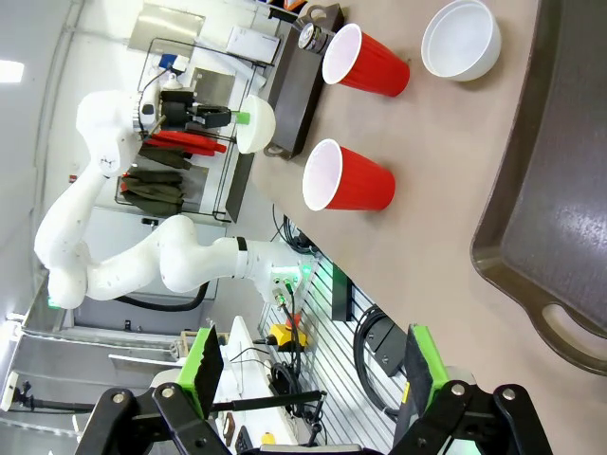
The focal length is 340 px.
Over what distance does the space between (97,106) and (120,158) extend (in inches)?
4.55

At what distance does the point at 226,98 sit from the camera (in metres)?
3.50

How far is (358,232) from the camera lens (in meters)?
0.55

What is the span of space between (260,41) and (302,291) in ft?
10.26

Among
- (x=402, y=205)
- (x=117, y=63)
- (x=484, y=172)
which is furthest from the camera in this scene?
(x=117, y=63)

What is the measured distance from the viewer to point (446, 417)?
78mm

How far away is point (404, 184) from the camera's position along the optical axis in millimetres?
464

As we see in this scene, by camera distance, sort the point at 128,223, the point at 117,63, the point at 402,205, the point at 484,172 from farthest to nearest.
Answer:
1. the point at 128,223
2. the point at 117,63
3. the point at 402,205
4. the point at 484,172

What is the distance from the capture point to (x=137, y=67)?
10.129ft

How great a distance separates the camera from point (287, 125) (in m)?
0.83

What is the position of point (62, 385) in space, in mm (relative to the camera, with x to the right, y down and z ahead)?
(-1599, 979, 1681)

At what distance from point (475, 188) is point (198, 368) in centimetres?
35.0

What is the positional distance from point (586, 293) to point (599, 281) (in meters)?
0.02

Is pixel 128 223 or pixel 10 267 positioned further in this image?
pixel 128 223

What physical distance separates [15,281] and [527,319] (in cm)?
400.1

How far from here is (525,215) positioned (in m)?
0.29

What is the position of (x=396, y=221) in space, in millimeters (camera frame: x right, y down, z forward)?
(124, -19, 470)

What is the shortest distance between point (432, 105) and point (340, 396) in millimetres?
646

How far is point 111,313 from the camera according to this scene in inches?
128.93

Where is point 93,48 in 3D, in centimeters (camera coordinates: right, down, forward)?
(-232.8, -201.8, 283.4)

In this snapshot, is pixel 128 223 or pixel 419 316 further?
pixel 128 223

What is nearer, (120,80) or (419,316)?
(419,316)

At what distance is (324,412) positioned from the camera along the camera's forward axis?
2.570 feet
